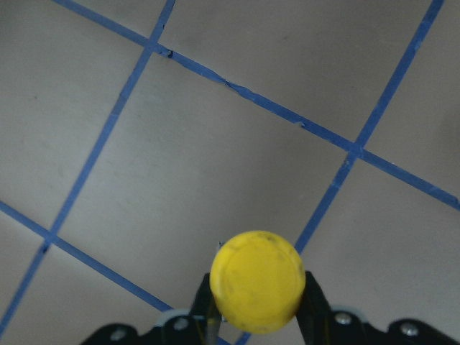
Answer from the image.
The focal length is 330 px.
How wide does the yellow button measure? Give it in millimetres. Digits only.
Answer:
38
